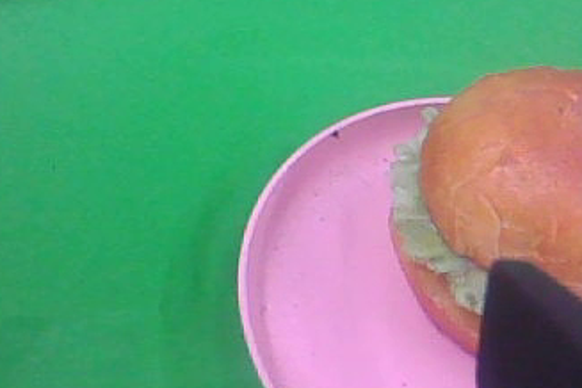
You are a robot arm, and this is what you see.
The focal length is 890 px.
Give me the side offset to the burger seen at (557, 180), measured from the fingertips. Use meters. Right by 0.108 meters
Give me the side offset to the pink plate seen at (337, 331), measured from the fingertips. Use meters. Right by 0.048 meters
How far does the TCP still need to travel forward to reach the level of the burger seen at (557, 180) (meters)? Around 0.153 meters
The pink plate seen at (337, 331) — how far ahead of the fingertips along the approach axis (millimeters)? Around 207 millimeters
